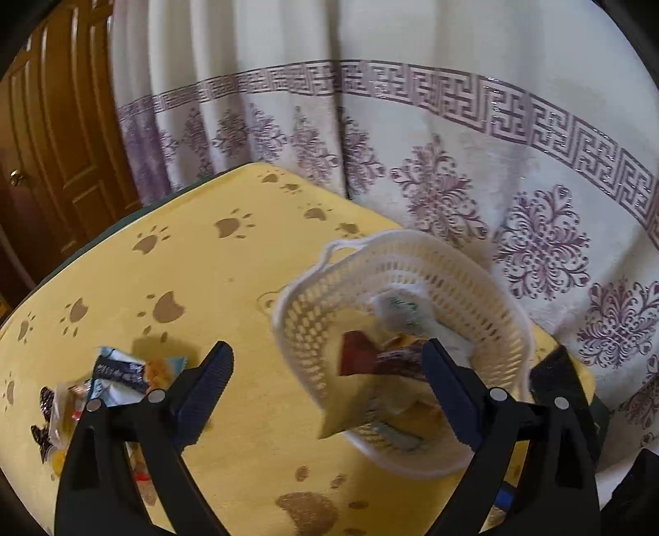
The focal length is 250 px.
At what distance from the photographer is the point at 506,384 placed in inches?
5.24

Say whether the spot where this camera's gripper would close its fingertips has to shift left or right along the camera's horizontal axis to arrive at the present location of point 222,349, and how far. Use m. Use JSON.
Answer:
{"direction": "left", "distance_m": 0.045}

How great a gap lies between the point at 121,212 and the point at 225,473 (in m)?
1.223

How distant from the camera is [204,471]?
5.25 inches

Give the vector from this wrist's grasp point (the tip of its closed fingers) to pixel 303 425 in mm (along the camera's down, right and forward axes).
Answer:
(84, -18, 40)

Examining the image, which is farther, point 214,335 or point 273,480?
point 214,335

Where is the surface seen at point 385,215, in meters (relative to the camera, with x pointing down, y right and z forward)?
(-0.082, 0.083, 0.347)

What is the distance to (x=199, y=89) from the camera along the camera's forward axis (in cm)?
36.4

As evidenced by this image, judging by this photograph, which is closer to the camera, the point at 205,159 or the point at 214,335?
the point at 214,335

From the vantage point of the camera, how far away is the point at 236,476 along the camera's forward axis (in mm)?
135

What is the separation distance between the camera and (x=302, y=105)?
0.299 m

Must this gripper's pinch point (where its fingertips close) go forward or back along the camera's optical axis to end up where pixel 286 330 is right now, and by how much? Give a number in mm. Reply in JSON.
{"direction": "forward", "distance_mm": 23}

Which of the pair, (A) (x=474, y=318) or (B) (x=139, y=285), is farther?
(B) (x=139, y=285)

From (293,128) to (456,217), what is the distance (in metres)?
0.298

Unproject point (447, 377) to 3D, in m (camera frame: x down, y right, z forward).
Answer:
(0.039, 0.045, 0.081)

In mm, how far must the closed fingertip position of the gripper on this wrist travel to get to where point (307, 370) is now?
24

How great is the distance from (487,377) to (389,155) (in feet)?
0.879

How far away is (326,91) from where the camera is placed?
0.255 meters

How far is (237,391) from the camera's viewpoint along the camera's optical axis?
0.185m

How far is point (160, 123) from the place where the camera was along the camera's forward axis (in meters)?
0.443

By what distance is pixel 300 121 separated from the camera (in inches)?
13.06

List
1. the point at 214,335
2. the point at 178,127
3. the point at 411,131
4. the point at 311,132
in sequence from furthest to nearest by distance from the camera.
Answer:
the point at 178,127
the point at 311,132
the point at 411,131
the point at 214,335

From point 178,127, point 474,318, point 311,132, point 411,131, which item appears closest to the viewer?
point 474,318

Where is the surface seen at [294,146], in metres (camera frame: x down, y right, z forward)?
(-0.221, -0.058, 0.404)

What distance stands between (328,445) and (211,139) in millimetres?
561

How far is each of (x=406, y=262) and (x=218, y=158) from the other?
1.540 ft

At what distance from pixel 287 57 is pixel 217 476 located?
48.7 cm
